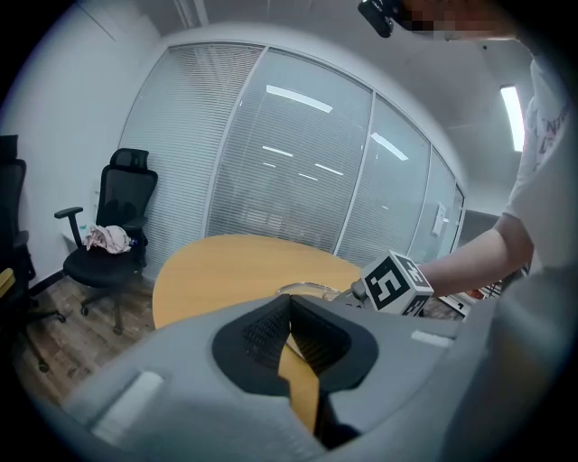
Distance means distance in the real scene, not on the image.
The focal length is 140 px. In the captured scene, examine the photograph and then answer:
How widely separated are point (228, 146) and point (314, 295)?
1072 millimetres

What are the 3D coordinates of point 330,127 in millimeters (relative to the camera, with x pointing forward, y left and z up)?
(943, -347, 824)

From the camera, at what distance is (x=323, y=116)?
91.4cm

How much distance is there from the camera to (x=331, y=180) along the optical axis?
1040 mm

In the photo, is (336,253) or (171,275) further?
(336,253)

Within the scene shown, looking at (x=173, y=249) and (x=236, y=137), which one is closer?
(x=236, y=137)

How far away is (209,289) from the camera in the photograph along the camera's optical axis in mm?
311

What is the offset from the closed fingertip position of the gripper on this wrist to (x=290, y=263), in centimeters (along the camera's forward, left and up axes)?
(50.8, 0.0, -11.4)

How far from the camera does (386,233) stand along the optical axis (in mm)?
1242

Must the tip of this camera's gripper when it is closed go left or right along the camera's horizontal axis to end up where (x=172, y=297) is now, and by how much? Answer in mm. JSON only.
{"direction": "left", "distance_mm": 273}

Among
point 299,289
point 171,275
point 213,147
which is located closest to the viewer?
point 171,275

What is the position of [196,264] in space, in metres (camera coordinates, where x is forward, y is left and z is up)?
(0.391, 0.303, -0.122)

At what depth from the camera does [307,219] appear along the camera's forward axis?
3.535 feet

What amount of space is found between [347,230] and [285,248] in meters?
0.629

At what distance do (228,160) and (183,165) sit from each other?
0.353 metres

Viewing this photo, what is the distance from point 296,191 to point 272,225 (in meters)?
0.317

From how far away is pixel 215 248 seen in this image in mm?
555

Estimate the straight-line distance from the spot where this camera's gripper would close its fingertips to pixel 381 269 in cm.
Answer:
12.9

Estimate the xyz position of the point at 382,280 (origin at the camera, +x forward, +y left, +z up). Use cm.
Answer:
(15.3, -12.4, -6.9)

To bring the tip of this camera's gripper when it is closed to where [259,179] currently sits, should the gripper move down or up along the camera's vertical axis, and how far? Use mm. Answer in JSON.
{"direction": "up", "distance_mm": 412}

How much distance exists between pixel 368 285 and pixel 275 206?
2.970ft

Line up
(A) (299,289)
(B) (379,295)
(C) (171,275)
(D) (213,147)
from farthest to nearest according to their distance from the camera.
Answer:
1. (D) (213,147)
2. (A) (299,289)
3. (C) (171,275)
4. (B) (379,295)

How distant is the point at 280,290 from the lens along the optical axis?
389 mm

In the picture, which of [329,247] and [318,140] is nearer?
[318,140]

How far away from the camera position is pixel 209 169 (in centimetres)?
86.9

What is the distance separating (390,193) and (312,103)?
1.103 m

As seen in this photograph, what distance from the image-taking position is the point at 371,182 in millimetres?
1092
